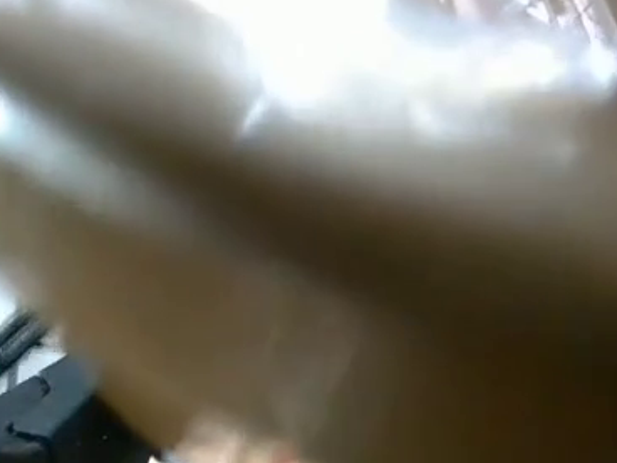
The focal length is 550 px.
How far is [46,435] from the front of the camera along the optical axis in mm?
56

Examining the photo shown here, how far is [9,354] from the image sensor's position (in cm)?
69.8

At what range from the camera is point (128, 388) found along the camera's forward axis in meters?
0.078

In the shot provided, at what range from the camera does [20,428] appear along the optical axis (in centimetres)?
5.8

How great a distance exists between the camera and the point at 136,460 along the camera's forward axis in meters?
0.082

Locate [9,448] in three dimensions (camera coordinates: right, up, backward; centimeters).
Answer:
(-3.1, -2.2, -5.3)

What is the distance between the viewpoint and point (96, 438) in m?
0.068

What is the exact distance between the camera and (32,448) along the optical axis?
0.178ft

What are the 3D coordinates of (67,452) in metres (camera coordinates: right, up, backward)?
(-0.028, -0.025, -0.060)

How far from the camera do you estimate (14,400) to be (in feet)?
0.211

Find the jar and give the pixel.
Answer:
[319,188]
